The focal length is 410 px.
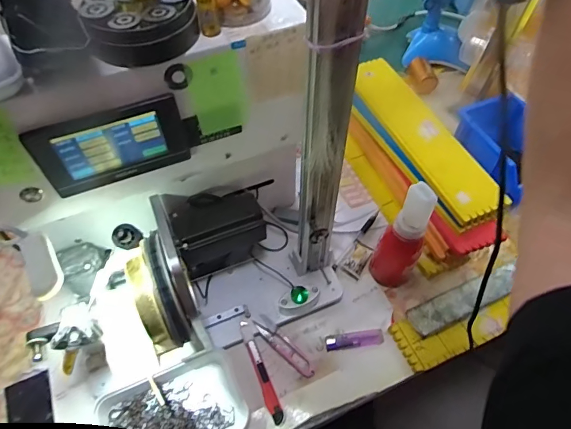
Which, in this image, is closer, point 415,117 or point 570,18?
point 570,18

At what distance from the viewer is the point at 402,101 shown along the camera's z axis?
0.69m

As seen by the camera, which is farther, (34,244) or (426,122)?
(426,122)

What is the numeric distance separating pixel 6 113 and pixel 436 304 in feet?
1.80

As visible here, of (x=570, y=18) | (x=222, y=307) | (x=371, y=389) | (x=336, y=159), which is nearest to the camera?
(x=570, y=18)

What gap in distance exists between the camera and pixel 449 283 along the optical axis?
23.64 inches

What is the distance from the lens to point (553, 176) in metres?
0.25

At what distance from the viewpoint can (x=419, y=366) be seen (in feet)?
1.79

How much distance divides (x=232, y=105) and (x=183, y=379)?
1.213ft

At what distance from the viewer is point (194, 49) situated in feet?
1.20

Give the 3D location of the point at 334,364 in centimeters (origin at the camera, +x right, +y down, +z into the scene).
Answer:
(6.6, 20.4, 56.4)

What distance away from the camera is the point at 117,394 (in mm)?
544

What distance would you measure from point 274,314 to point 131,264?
228mm

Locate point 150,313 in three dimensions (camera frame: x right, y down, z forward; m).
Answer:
(-0.135, 0.099, 0.414)

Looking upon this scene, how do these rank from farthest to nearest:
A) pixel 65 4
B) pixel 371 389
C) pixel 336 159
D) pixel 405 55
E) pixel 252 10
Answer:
pixel 405 55
pixel 371 389
pixel 336 159
pixel 252 10
pixel 65 4

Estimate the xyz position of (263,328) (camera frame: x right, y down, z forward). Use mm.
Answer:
(-31, 160, 581)

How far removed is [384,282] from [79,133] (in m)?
0.45

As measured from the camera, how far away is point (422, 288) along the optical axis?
0.62m

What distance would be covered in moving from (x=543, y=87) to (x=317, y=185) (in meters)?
0.24

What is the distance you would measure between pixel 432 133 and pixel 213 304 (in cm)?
42.4

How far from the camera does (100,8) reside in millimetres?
342

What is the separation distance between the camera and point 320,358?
56.7cm

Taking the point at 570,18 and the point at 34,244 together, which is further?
the point at 34,244
